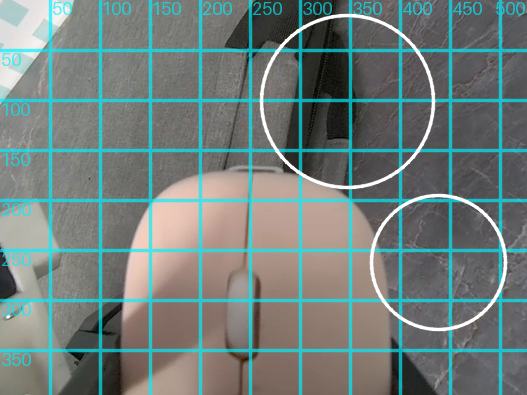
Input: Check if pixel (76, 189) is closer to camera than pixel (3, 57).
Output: yes
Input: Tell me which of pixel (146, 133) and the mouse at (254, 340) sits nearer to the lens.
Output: the mouse at (254, 340)
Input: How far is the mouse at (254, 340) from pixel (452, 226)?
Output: 17 centimeters
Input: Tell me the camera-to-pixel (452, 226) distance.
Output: 21 centimeters
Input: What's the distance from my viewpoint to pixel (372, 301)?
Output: 8 centimeters
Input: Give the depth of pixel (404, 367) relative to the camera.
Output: 9 centimeters
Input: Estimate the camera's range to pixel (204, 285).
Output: 8 centimeters
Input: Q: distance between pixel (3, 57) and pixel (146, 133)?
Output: 38 centimeters
